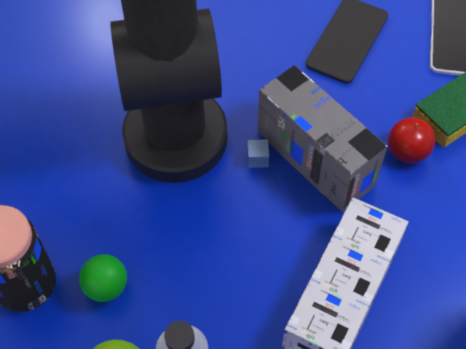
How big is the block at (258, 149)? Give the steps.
Physical span ≈ 3.6 cm
Edges: (258, 139), (258, 166)
Apparent span = 166 - 139 = 27 px
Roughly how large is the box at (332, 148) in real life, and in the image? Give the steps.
Physical span ≈ 19.3 cm
Edges: (265, 85), (373, 187)
Apparent span = sqrt((373 - 265)^2 + (187 - 85)^2) = 149 px
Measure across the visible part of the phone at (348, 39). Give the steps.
Physical span ≈ 7.4 cm
Edges: (326, 27), (368, 51)
Apparent span = sqrt((368 - 326)^2 + (51 - 27)^2) = 48 px
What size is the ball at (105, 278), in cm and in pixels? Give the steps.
Physical span ≈ 5.5 cm
Edges: (79, 278), (127, 278)
Apparent span = 127 - 79 = 48 px
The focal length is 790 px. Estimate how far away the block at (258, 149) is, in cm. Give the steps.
Depth = focal length * physical span / apparent span = 790 * 3.6 / 27 = 105.3 cm
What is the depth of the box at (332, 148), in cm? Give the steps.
Depth = focal length * physical span / apparent span = 790 * 19.3 / 149 = 102.3 cm
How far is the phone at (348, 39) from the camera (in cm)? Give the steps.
Depth = focal length * physical span / apparent span = 790 * 7.4 / 48 = 121.8 cm
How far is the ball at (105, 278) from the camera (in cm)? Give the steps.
Depth = focal length * physical span / apparent span = 790 * 5.5 / 48 = 90.5 cm
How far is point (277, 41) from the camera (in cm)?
117.7
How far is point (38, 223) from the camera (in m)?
1.023
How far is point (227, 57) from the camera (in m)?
1.162
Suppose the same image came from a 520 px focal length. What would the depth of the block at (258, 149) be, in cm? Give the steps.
Depth = focal length * physical span / apparent span = 520 * 3.6 / 27 = 69.3 cm
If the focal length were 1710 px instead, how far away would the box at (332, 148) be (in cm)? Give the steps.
Depth = focal length * physical span / apparent span = 1710 * 19.3 / 149 = 221.5 cm
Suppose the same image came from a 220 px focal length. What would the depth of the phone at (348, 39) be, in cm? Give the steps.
Depth = focal length * physical span / apparent span = 220 * 7.4 / 48 = 33.9 cm
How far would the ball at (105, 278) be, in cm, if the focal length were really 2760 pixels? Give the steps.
Depth = focal length * physical span / apparent span = 2760 * 5.5 / 48 = 316.2 cm
